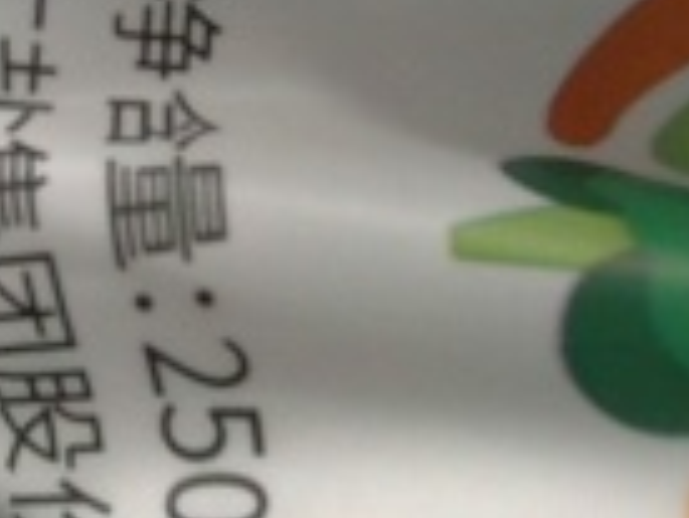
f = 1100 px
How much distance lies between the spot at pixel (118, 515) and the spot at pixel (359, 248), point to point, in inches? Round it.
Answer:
1 inch
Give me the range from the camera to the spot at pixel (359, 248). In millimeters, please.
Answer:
64 millimeters
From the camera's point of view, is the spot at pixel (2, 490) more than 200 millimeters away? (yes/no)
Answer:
no
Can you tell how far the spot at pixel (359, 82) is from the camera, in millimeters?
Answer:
68 millimeters
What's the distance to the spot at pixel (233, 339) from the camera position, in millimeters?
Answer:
66 millimeters
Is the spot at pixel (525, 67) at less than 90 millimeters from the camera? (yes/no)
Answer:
yes
